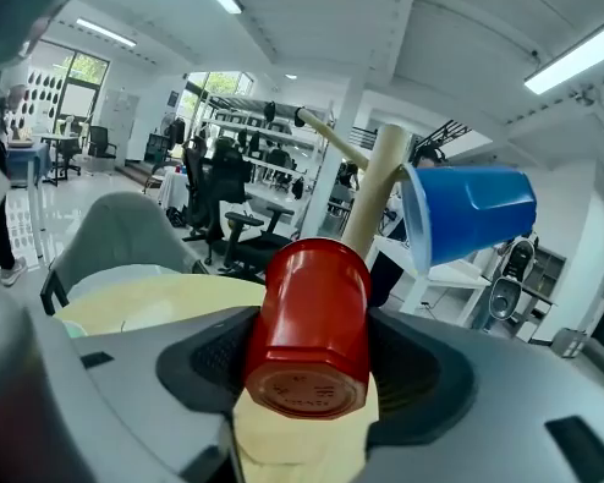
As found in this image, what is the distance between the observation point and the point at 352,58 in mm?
1806

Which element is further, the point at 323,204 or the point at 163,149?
the point at 163,149

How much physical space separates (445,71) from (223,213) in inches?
115.93

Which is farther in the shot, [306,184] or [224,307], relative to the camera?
[306,184]

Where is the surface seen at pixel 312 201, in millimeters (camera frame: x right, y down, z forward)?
(150, -595, 2684)

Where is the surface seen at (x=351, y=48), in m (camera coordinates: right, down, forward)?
(0.617, -2.516, 1.615)

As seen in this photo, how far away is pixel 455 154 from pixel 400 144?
15.823 ft

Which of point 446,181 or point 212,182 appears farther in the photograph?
point 212,182

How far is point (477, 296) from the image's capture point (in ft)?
3.37

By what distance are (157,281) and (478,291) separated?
1768 mm

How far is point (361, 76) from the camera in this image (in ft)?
6.52

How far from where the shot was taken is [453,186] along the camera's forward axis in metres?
0.08

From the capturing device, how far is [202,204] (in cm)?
152.0

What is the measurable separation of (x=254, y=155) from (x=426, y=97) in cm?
266.9

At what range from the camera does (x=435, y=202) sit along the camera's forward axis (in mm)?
84

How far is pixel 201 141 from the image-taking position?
1.26 m

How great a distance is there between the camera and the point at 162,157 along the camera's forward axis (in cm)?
447.1

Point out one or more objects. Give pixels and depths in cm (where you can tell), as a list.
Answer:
- mug tree [368,191]: 11.0 cm
- blue cup [468,212]: 8.2 cm
- red cup [308,324]
